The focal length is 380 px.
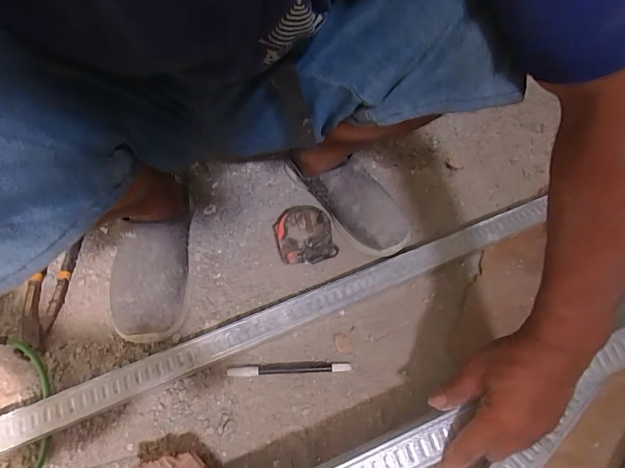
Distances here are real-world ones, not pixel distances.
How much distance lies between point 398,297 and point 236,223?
0.266m

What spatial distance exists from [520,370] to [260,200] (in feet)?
1.401

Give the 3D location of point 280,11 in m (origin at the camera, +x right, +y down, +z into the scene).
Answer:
(-0.021, -0.145, 0.247)

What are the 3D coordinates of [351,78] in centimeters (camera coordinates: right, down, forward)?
(3.2, -12.6, 30.7)

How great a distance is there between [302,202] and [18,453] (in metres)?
0.466

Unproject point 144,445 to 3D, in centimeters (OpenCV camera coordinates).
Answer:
(-18.2, 22.9, 40.3)

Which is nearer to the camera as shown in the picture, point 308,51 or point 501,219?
point 308,51

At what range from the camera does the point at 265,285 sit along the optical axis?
1.700ft

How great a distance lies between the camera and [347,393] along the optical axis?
0.437 m

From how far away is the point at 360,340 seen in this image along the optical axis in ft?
1.569

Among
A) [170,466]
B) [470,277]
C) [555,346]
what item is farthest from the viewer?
[470,277]

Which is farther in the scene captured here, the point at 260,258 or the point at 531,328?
the point at 260,258

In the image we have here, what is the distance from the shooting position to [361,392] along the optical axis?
17.25 inches

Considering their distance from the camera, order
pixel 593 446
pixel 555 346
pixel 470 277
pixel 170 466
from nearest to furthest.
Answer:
pixel 555 346 → pixel 170 466 → pixel 593 446 → pixel 470 277

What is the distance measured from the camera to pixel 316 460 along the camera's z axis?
398 millimetres

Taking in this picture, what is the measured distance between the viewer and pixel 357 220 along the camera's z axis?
53.7 cm

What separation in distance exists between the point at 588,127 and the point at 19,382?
0.624 m

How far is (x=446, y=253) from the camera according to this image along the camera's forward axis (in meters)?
0.529

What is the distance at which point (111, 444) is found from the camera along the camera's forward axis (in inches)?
15.87

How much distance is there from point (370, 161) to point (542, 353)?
431 mm

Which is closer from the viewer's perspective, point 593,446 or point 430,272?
point 593,446

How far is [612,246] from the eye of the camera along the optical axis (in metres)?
0.286

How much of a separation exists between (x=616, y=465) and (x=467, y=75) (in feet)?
1.381
